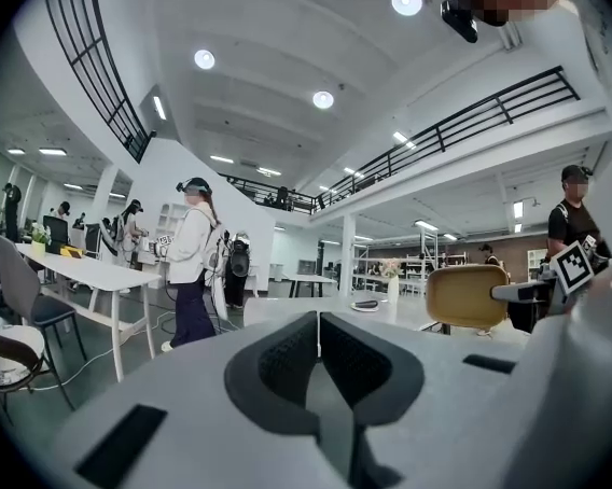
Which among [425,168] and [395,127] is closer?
[425,168]

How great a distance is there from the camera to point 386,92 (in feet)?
10.166

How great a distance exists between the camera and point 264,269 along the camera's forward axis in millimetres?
4016

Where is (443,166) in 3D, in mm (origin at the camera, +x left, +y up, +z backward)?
(-2276, 1275, -2002)

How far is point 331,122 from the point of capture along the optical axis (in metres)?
4.924

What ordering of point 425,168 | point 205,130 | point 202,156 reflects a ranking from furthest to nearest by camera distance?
point 202,156 → point 205,130 → point 425,168

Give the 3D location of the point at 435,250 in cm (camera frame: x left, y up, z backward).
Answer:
(-240.0, -14.3, -251.6)

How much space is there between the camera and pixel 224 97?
393.9cm

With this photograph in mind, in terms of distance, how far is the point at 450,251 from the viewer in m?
5.308

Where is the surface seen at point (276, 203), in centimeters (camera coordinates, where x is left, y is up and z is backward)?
(112.4, 155.6, -594.8)

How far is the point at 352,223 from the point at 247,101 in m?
5.353

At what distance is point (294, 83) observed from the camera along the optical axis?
3537 millimetres

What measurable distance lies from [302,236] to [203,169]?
14.880ft

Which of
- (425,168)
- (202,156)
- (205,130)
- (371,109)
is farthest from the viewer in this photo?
(202,156)

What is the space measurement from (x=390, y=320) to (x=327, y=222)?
4.776 meters

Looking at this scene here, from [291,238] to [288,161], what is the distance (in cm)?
381.7

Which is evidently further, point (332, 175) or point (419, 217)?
point (332, 175)

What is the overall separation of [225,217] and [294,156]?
491.3cm

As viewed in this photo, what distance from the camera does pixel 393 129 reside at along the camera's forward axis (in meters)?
4.505

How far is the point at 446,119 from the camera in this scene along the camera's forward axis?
1916 millimetres

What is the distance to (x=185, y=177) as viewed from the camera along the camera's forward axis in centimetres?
323.8

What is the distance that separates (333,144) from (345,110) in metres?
1.366

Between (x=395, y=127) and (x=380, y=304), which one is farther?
(x=395, y=127)
